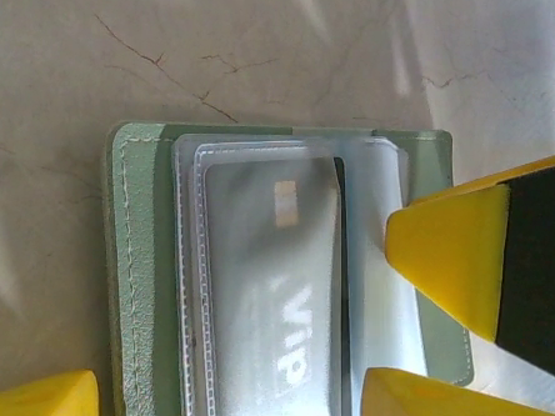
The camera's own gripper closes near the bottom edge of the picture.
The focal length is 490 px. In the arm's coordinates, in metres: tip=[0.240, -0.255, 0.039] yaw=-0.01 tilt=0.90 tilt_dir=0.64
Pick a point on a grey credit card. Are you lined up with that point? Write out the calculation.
Grey credit card: pixel (275, 211)
Where the gripper would land, going straight down: (185, 381)
Gap right in the picture ≈ 0.025 m
Gap up in the picture ≈ 0.035 m
Picture right, in the arm's axes = (cos(yaw), sin(yaw)) = (cos(-0.01), sin(-0.01)) = (1.000, -0.010)
Picture up, in the arm's axes = (-sin(yaw), cos(yaw)) = (0.010, 1.000)
Move = gap right × picture right + gap up × picture up = 0.025 × (1.000, -0.010) + 0.035 × (0.010, 1.000) = (0.025, 0.035) m
New position = tip + move = (0.240, -0.255) + (0.025, 0.035) = (0.265, -0.220) m
Length of the move = √(0.025² + 0.035²) = 0.043 m
Lined up (within 0.02 m)? 0.043 ≥ 0.02, so no
